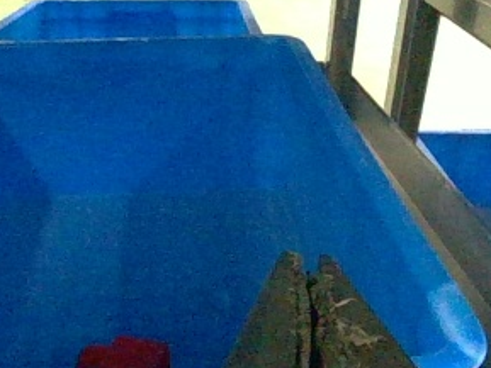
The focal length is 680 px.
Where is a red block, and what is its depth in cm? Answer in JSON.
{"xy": [123, 356], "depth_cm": 43.6}
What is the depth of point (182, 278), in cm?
57.5
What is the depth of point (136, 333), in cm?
51.7
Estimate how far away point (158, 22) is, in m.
1.084
